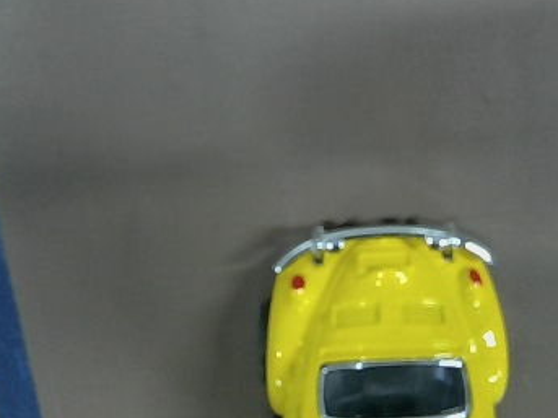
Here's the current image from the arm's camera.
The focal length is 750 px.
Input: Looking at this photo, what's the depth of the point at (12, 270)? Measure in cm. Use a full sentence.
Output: Looking through the camera, the point at (12, 270) is about 17 cm away.
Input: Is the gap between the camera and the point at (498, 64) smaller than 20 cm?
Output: Yes.
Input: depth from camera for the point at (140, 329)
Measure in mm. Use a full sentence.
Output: The point at (140, 329) sits 169 mm from the camera.
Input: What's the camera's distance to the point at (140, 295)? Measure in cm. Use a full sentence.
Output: The distance from the camera to the point at (140, 295) is 17 cm.
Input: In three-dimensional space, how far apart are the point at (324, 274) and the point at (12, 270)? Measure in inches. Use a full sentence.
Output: The point at (324, 274) and the point at (12, 270) are 3 in apart.
